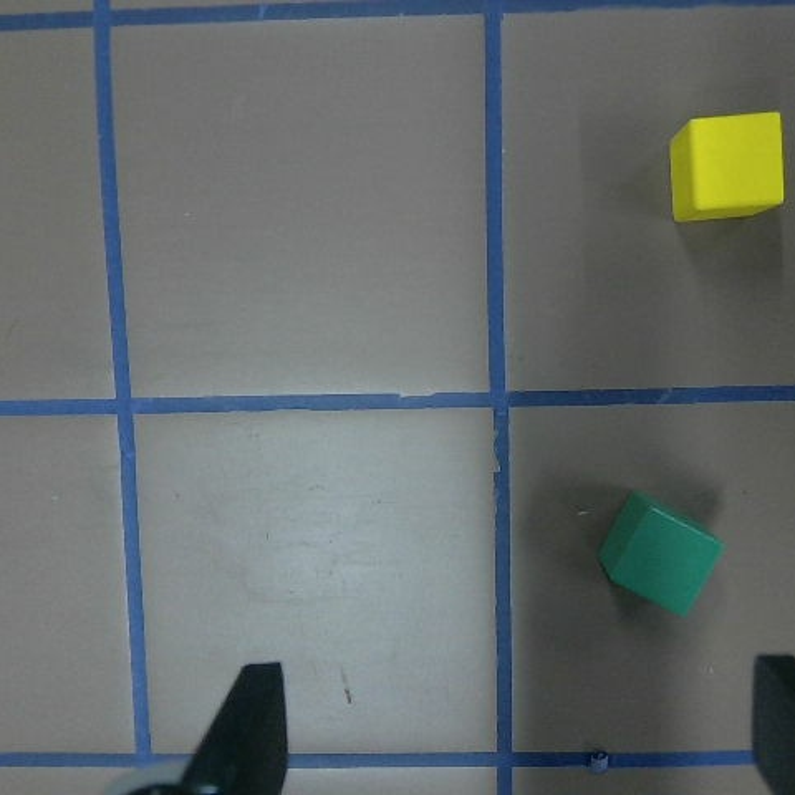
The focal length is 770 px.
For a two-finger grasp, how wide is the yellow block seen at <727, 166> in centimeters? Answer in JSON.
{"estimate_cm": 6.3}

How wide do my fingers need to spread to hold the green block seen at <658, 554> in centimeters? Answer in JSON.
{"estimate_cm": 6.3}

